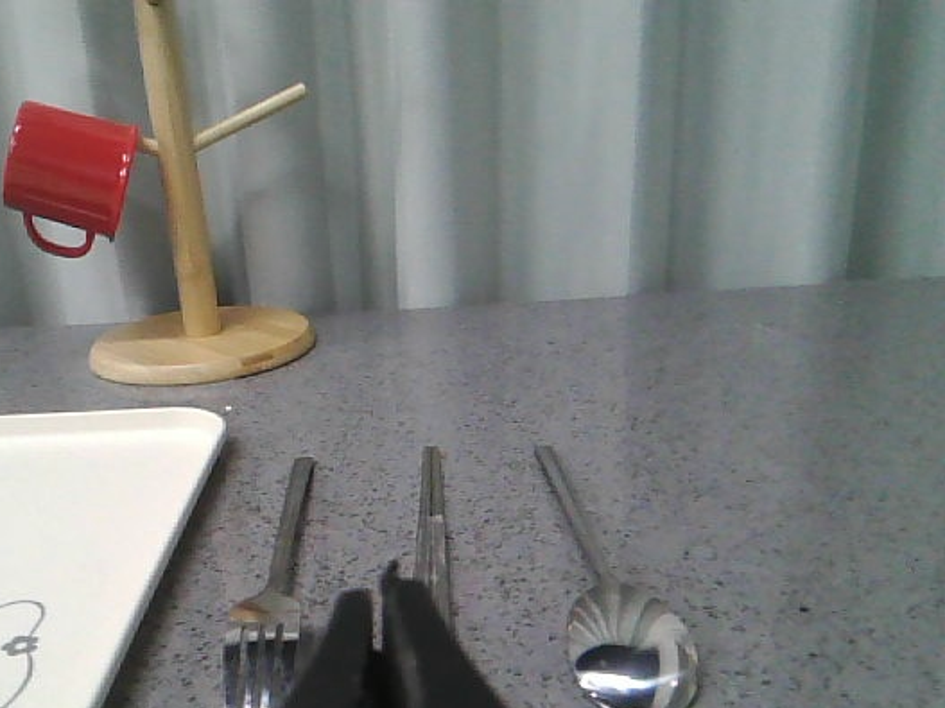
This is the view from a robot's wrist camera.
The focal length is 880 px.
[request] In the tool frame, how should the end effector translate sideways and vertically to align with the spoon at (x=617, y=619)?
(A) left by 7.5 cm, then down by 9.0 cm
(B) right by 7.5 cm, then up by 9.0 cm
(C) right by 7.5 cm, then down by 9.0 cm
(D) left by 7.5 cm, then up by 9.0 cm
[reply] C
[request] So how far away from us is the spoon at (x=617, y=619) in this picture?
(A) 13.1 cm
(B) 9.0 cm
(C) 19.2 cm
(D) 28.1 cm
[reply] D
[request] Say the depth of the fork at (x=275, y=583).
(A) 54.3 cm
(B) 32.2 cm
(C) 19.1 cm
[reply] B
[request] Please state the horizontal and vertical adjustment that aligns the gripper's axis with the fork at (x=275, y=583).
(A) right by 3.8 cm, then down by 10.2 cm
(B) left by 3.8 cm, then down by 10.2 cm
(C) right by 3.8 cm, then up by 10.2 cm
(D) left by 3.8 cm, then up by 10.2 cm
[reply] B
